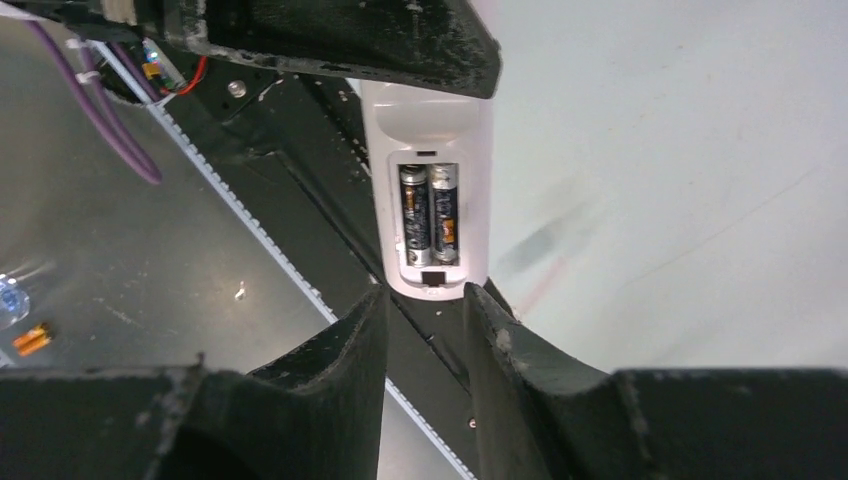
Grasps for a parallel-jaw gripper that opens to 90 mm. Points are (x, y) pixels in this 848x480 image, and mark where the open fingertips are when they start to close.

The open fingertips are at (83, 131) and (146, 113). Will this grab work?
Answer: Yes

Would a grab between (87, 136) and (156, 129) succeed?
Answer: Yes

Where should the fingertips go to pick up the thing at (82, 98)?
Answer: [[68, 116], [145, 110]]

